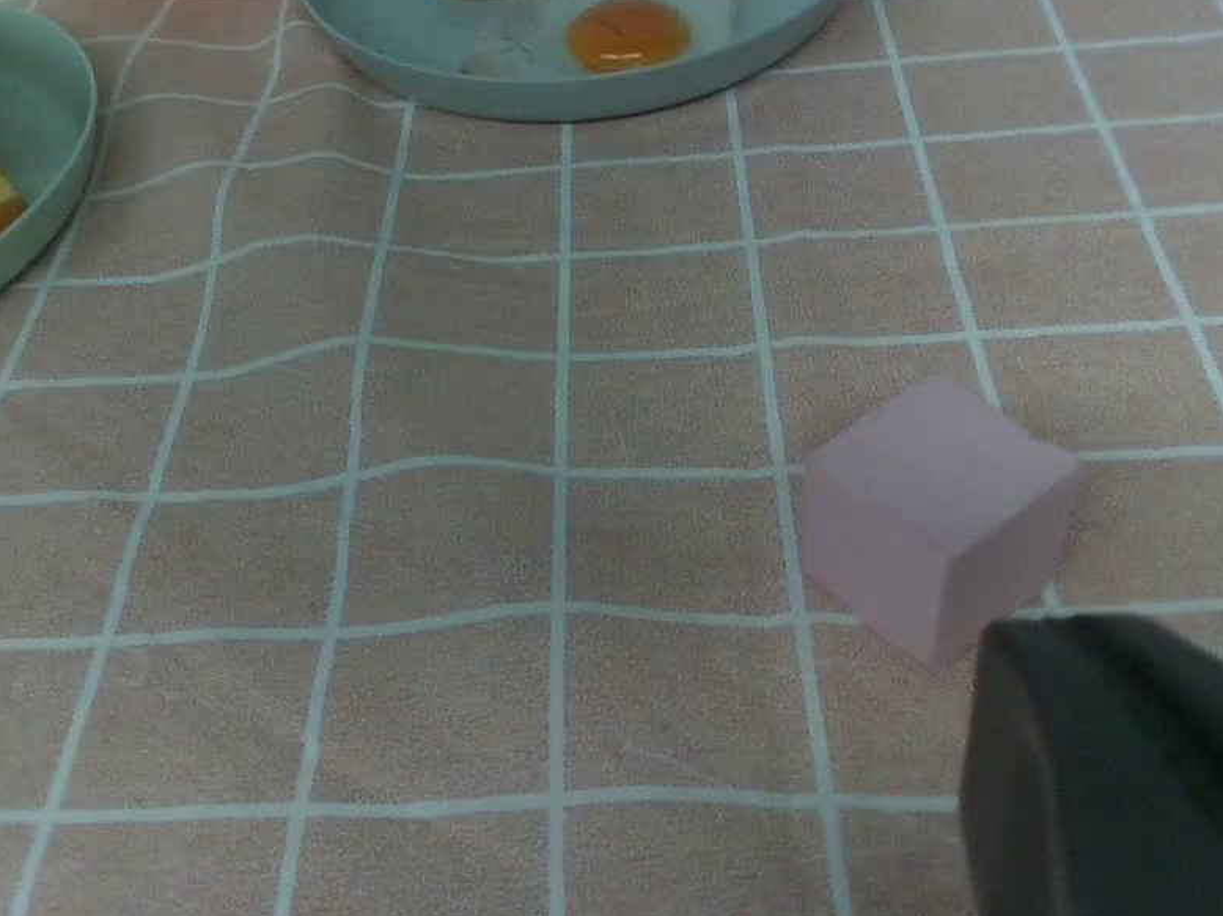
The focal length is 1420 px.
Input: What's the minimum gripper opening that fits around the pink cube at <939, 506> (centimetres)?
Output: Roughly 5.1 centimetres.
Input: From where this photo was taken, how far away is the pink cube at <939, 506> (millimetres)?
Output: I'd say 251 millimetres.
